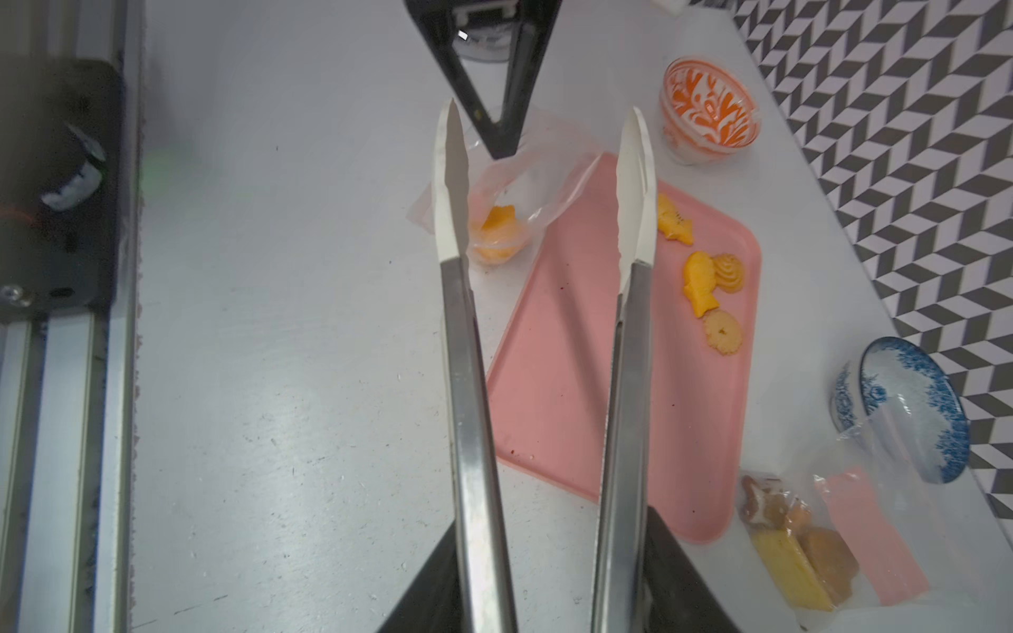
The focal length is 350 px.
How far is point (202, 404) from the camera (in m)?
0.235
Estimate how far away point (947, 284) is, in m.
0.403
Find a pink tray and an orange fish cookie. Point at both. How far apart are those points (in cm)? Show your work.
Pink tray: at (550, 367), depth ≈ 29.7 cm
Orange fish cookie: at (698, 271), depth ≈ 35.6 cm
Offset across the image ≈ 17.3 cm
Depth offset = 35.6 - 29.7 = 5.9 cm
Straight-line distance = √(offset across the image² + depth offset²) = √(17.3² + 5.9²) = 18.3 cm
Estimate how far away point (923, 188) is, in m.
0.413
